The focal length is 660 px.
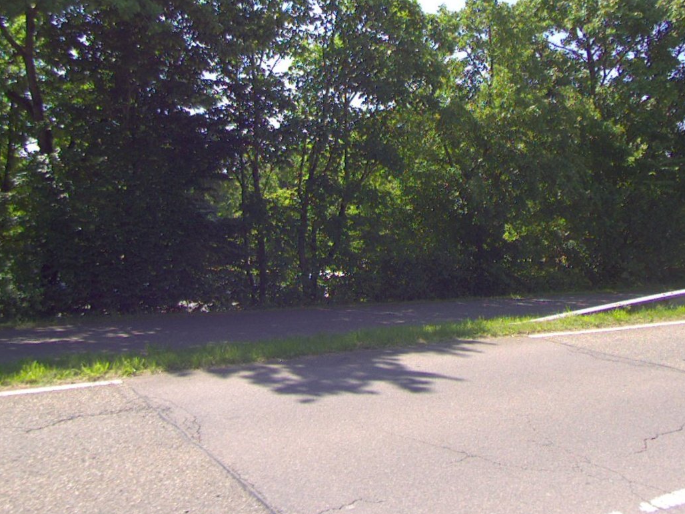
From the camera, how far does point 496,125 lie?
17.5 metres

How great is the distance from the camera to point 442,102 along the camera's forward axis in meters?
15.5

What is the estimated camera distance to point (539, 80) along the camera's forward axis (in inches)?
693

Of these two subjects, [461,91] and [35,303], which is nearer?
[35,303]

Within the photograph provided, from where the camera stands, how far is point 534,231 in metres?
19.7

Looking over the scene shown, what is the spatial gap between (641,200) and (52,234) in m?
16.1

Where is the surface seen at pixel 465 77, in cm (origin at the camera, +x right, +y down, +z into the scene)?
(323, -458, 1746)

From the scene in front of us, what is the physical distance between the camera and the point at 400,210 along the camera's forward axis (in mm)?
16458

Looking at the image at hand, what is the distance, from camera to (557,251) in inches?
781

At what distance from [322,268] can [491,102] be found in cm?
666

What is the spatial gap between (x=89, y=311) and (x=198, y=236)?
7.92ft

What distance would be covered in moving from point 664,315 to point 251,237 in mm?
8208

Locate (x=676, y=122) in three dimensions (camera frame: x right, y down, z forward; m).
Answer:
(9.52, -3.74, 19.62)

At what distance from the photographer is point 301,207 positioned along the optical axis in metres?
14.6

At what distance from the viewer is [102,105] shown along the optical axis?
38.9ft

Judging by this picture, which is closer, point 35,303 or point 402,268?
point 35,303

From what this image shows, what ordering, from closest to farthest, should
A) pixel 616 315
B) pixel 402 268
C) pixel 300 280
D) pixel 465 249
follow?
pixel 616 315, pixel 300 280, pixel 402 268, pixel 465 249

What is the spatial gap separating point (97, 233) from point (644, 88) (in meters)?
14.8

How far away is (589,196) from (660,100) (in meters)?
3.22

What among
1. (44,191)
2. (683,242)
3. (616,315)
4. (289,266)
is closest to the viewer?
(616,315)

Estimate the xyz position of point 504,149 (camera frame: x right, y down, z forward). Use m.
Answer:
(3.88, -2.52, 16.20)

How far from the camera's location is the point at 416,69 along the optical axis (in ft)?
47.4

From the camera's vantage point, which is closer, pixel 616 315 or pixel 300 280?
pixel 616 315
